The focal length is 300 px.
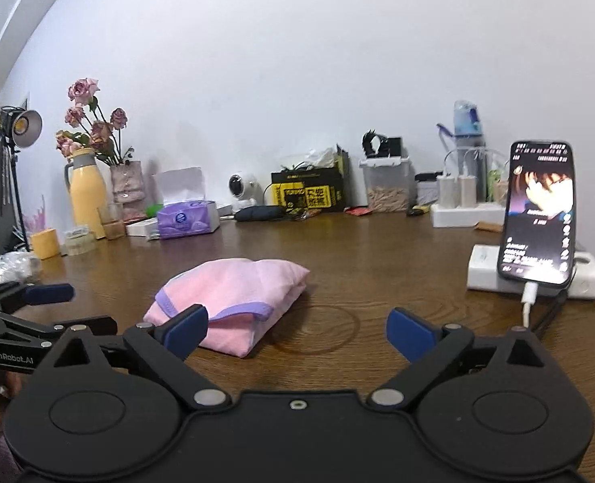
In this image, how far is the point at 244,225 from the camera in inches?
28.00

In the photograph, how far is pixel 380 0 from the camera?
577 millimetres

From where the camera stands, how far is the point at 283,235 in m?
0.57

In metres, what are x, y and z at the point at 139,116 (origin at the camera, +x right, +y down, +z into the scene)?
(-0.624, -0.491, 0.987)

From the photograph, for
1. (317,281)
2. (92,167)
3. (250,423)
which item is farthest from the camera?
(92,167)

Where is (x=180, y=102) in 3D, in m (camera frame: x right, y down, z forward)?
(-0.404, -0.480, 0.899)

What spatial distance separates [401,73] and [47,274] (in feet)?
3.16

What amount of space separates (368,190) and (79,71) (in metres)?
1.59

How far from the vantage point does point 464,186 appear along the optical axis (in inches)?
18.05

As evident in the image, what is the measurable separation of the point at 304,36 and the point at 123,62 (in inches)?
32.43

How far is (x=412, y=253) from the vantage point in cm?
38.2

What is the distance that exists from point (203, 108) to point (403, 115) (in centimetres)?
61.8

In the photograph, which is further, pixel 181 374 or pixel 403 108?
pixel 403 108

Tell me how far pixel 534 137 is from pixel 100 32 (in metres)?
1.79

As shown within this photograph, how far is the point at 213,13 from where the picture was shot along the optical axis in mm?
756

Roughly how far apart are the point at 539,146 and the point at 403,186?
1.373 feet

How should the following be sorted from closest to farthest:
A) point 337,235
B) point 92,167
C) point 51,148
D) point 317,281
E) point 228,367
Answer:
1. point 228,367
2. point 317,281
3. point 337,235
4. point 92,167
5. point 51,148

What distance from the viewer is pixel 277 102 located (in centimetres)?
78.0

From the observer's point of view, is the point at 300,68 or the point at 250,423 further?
the point at 300,68

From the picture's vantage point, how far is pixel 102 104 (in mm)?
1054

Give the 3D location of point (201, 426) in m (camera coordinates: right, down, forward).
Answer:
(-0.019, 0.036, 0.048)

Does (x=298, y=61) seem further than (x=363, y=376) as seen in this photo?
Yes

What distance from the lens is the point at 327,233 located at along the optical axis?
1.767ft
